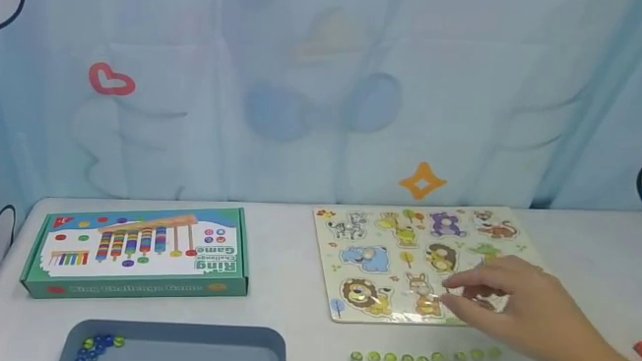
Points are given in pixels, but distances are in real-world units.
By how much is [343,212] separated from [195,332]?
1.065 ft

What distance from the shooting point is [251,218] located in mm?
786

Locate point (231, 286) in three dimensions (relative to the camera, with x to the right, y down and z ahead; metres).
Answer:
(-0.120, 0.162, 0.639)

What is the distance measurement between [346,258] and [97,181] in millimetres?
436

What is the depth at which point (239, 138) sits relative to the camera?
2.315 feet

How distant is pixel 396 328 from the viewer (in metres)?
0.637

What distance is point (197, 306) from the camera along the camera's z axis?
25.08 inches

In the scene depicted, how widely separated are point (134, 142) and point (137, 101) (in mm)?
84

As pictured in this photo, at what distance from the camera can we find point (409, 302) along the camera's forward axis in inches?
26.47

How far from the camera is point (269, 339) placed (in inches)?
22.93

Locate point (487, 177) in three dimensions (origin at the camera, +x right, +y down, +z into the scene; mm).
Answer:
(236, -4, 797)

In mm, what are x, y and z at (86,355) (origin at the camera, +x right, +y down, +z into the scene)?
(-293, 251, 548)

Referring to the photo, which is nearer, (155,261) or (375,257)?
(155,261)

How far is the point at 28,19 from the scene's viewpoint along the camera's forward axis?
527mm

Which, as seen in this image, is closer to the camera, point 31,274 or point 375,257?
point 31,274

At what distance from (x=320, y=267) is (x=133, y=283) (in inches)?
10.45

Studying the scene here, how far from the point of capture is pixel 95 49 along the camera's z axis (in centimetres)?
57.8

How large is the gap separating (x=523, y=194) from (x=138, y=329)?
24.25 inches

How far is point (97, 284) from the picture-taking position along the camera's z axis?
1.970ft

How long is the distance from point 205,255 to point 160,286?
0.260 ft
